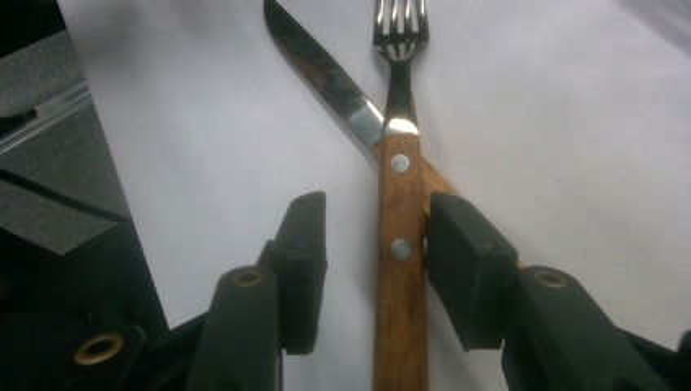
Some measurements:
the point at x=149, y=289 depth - 10 inches
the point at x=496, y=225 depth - 5 inches
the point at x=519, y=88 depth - 5 inches
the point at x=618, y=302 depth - 4 inches
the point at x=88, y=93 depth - 41 inches
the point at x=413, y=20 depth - 6 inches
